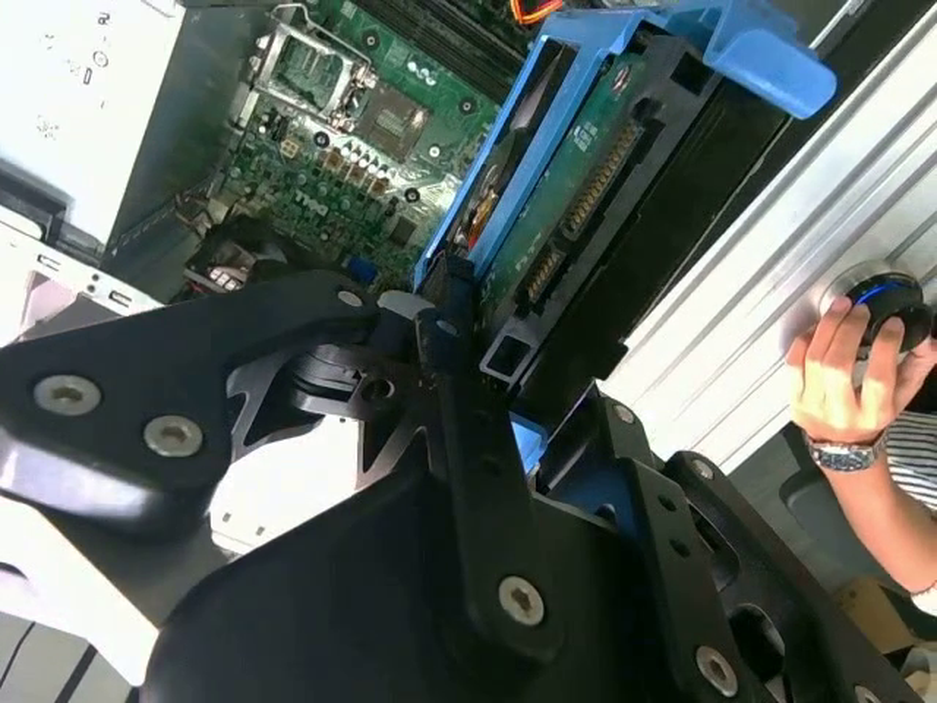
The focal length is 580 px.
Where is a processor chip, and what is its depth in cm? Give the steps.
Pixel: (391, 123)
Edge pixels: (367, 107), (418, 138)
Apparent span = sqrt((418 - 367)^2 + (138 - 107)^2) = 60 px
Physical span: about 4.0 cm
Distance = focal length * physical span / apparent span = 580 * 4.0 / 60 = 38.7 cm
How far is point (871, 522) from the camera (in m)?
0.595
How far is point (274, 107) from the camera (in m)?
0.399
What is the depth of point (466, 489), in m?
0.075
